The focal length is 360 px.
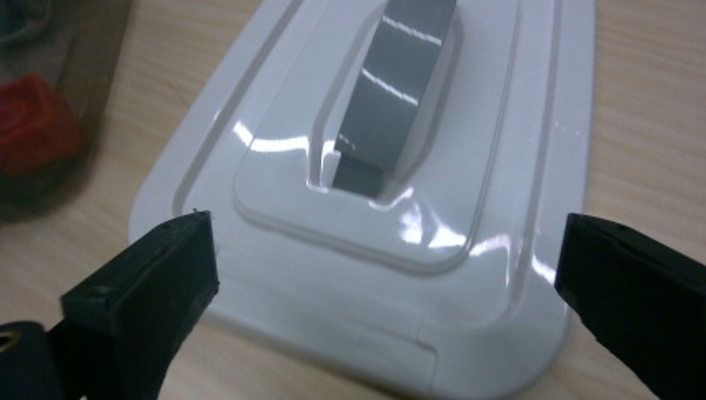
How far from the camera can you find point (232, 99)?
0.171 m

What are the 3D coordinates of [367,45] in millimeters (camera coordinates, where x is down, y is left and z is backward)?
(-77, -7, -181)

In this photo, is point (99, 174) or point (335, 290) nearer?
point (335, 290)

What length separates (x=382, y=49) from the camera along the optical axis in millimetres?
133

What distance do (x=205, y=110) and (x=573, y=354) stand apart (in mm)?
177

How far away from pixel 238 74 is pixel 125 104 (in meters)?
0.063

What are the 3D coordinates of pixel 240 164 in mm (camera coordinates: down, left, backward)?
(-15, 48, -154)

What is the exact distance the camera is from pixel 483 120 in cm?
15.6

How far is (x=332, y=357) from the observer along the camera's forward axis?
0.118 meters

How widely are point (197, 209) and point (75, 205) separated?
0.202ft

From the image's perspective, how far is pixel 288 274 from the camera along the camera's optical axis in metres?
0.133

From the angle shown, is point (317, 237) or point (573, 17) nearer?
point (317, 237)

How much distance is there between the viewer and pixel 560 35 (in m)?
0.174

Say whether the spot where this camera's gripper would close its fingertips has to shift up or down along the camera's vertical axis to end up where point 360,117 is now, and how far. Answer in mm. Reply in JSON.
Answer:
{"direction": "up", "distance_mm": 36}

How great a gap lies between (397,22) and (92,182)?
15.1 cm

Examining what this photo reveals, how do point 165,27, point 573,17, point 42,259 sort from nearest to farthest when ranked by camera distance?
1. point 42,259
2. point 573,17
3. point 165,27

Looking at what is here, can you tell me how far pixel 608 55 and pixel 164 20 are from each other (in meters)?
0.246

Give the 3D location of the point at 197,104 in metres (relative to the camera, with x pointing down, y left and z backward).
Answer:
(-0.045, 0.073, -0.170)

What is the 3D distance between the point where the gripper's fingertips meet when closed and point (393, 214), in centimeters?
2.5

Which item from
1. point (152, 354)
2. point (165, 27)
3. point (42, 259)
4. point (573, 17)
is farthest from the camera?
point (165, 27)

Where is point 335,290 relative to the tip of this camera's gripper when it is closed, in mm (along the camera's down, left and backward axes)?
(26, 15, -17)

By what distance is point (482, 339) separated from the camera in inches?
4.48

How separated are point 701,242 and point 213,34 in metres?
0.249

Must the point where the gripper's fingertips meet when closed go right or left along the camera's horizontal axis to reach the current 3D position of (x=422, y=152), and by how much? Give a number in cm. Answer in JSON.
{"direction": "right", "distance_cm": 2.0}

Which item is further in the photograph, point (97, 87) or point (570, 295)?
point (97, 87)

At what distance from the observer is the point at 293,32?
7.58 inches

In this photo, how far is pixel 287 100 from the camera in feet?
0.554
